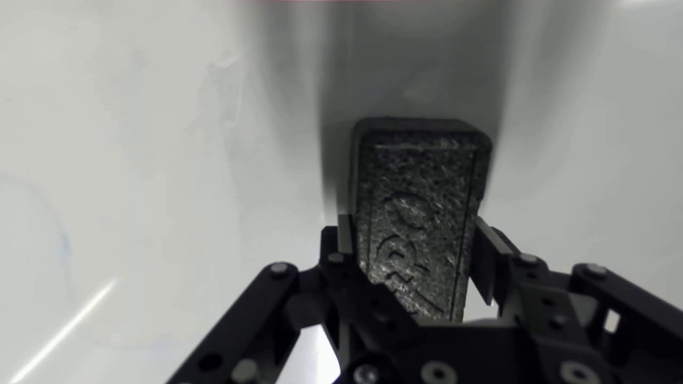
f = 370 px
nearer of the spot at column 561, row 135 and the spot at column 328, row 258:
spot at column 328, row 258
spatial distance the spot at column 420, row 205 to the spot at column 120, row 271 (mm):
144
lens-to-whiteboard eraser distance (mm):
135
